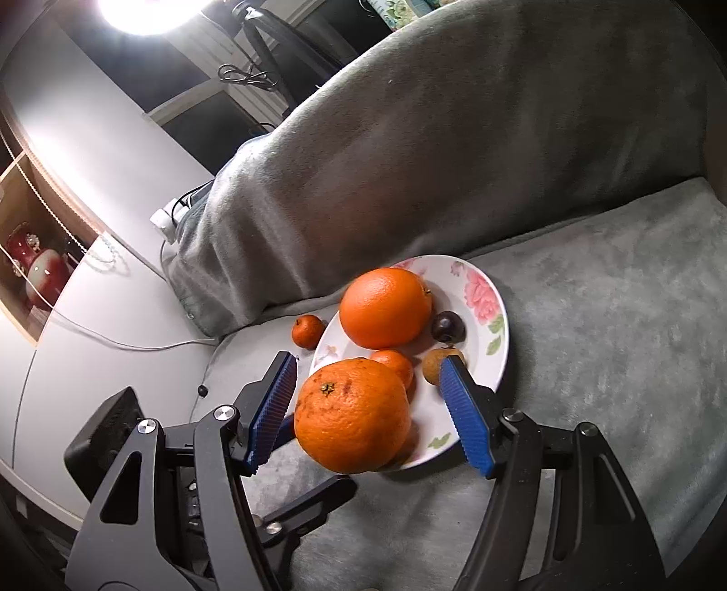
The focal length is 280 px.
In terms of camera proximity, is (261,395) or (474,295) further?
(474,295)

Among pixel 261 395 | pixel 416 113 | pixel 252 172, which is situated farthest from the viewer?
pixel 252 172

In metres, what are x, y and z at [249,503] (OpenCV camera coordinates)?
(-0.129, 0.241, 0.223)

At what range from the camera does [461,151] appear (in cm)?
18.0

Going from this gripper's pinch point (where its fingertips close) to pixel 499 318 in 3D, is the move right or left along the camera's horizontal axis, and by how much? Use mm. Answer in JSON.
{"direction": "right", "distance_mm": 82}

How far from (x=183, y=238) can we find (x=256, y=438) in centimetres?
37.8

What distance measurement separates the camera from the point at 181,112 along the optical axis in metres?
0.618

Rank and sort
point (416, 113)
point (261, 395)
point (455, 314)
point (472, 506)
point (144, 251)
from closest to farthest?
point (261, 395), point (472, 506), point (416, 113), point (455, 314), point (144, 251)

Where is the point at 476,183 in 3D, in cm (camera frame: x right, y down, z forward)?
(8.8, -8.2, 19.9)

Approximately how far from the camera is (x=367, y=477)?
0.175 meters

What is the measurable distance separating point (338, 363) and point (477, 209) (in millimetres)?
166

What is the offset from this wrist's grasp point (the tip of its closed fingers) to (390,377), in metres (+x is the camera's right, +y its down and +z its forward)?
(0.013, 0.016, 0.026)

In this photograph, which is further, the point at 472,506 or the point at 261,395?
the point at 472,506

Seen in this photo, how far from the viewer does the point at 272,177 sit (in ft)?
0.748

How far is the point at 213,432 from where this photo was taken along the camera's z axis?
0.061 meters

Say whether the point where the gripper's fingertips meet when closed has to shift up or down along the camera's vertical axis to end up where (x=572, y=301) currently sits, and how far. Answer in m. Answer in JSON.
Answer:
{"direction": "up", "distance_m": 0.027}

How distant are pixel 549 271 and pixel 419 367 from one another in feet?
0.413

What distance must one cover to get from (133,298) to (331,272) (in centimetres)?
46.8

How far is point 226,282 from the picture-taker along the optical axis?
392 mm

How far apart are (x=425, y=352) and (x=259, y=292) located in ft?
0.914

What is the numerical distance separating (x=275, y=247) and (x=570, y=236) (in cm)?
31.3

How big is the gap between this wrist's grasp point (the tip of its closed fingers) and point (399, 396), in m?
0.036

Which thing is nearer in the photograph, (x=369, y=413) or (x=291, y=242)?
(x=369, y=413)

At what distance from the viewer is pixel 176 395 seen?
46.6 centimetres

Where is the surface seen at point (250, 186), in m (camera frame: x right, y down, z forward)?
(-0.114, -0.100, 0.248)

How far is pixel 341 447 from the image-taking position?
0.421 feet

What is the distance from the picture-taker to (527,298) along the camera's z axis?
7.14 inches
